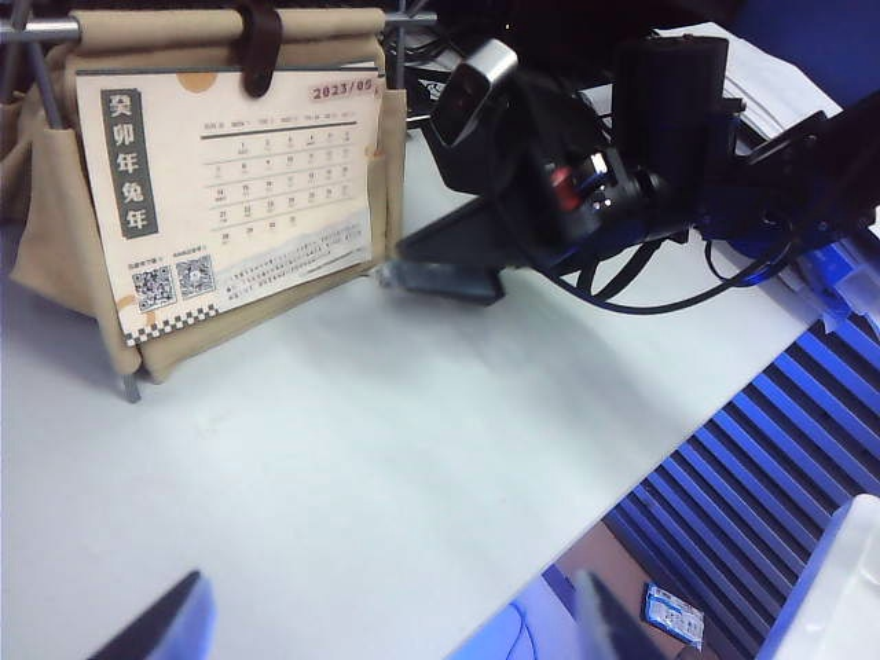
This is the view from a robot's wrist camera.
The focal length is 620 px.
Would the gripper have to move left or right to meet the calendar? Format: JSON
Answer: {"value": "left"}
How much more forward travel do the fingers need to be level with the calendar, in centimeters? Format: JSON
Answer: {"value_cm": 22.7}
